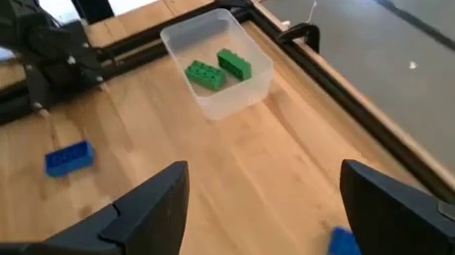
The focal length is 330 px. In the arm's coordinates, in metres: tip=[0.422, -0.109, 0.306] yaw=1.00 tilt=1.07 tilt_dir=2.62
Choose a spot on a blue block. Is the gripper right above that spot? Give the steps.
Blue block: pixel (70, 158)
Where the gripper would land: below the picture
Gap right in the picture ≈ -0.282 m
Gap up in the picture ≈ 0.208 m
Picture right, in the arm's axes = (cos(yaw), sin(yaw)) = (cos(1.00), sin(1.00)) = (0.540, 0.841)
Picture up, in the arm's axes = (-sin(yaw), cos(yaw)) = (-0.841, 0.540)
Move = gap right * picture right + gap up * picture up = -0.282 * (0.540, 0.841) + 0.208 * (-0.841, 0.540) = (-0.327, -0.125) m
Goal = tip + move = (0.422, -0.109) + (-0.327, -0.125) = (0.095, -0.234) m
Length of the move = sqrt((-0.327)^2 + (-0.125)^2) = 0.350 m
Lined up (within 0.02 m)? 0.350 >= 0.02, so no
